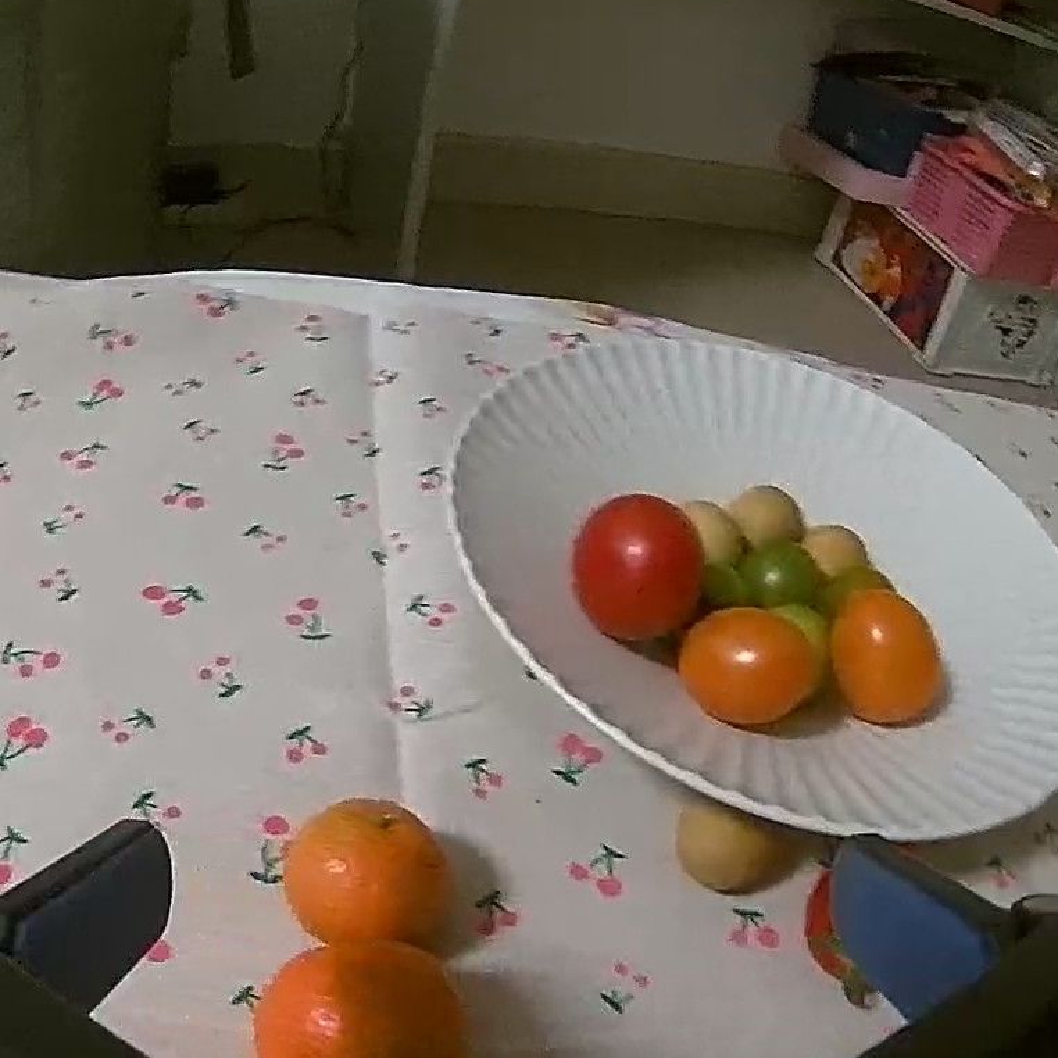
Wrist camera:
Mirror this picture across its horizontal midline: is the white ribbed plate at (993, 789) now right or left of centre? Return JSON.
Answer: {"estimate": "right"}
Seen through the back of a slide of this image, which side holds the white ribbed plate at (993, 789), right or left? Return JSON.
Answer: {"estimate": "left"}
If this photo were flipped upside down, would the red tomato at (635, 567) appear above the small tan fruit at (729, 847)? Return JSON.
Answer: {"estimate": "no"}
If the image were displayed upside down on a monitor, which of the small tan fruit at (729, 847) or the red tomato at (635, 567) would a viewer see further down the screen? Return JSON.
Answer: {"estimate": "the red tomato"}
